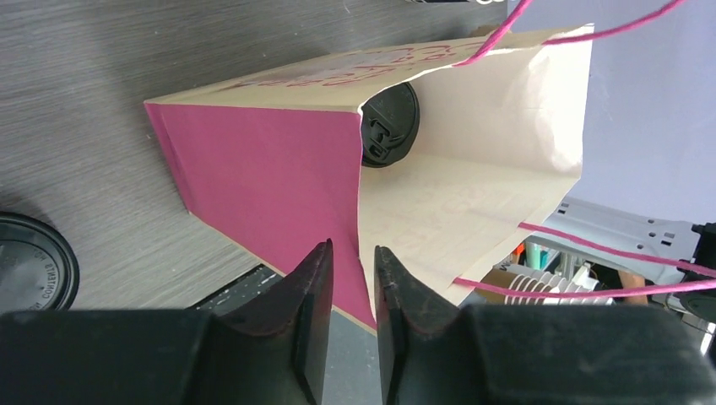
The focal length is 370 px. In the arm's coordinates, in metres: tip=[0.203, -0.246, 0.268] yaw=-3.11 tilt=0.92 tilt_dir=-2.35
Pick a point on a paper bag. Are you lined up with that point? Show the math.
Paper bag: at (259, 131)
Going straight down, the gripper lands at: (307, 229)
Error right in the image ≈ -0.010 m
Error up in the image ≈ 0.044 m
Image right, in the arm's axes = (cos(yaw), sin(yaw)) = (cos(-3.11), sin(-3.11)) = (-1.000, -0.032)
Image up, in the arm's axes = (-sin(yaw), cos(yaw)) = (0.032, -1.000)
Move = error right × image right + error up × image up = -0.010 × (-1.000, -0.032) + 0.044 × (0.032, -1.000) = (0.011, -0.044) m
Target = tip + move = (0.203, -0.246) + (0.011, -0.044) = (0.214, -0.290) m
Distance to move = √(0.011² + (-0.044)²) = 0.045 m
Lined up (within 0.02 m)? 0.045 ≥ 0.02, so no
